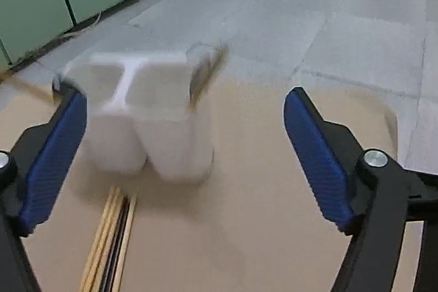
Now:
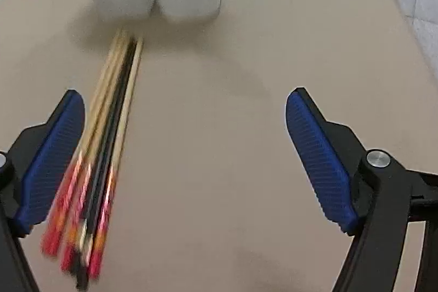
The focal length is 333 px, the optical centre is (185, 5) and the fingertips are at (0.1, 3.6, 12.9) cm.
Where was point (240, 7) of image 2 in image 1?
[234, 161]
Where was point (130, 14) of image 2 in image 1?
[123, 169]
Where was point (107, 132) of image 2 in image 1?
[103, 288]
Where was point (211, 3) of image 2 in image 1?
[202, 162]
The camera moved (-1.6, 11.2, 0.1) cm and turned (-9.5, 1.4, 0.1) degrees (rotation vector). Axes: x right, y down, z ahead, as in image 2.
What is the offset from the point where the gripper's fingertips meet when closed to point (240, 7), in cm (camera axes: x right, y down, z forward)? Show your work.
In image 1: (234, 161)
Lens distortion: too large to triangulate
Estimated depth ≈ 34.3 cm
Right of the camera = (x - centre x) * depth / focal length = (240 - 185) * 34.3 / 333 = 5.7 cm
Down from the camera = (y - centre y) * depth / focal length = (7 - 5) * 34.3 / 333 = 0.2 cm
From the fingertips = (right, down, depth) - fingertips = (5.7, 0.2, 34.3) - (0.1, 3.6, 12.9) = (5.6, -3.4, 21.4) cm
Between the fingers? no
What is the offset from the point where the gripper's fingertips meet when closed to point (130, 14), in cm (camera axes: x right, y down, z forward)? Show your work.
In image 1: (123, 169)
Lens distortion: too large to triangulate
Estimated depth ≈ 35.0 cm
Right of the camera = (x - centre x) * depth / focal length = (130 - 185) * 35.0 / 333 = -5.8 cm
Down from the camera = (y - centre y) * depth / focal length = (14 - 5) * 35.0 / 333 = 0.9 cm
From the fingertips = (right, down, depth) - fingertips = (-5.8, 0.9, 35.0) - (0.1, 3.6, 12.9) = (-5.9, -2.7, 22.1) cm
Between the fingers? no
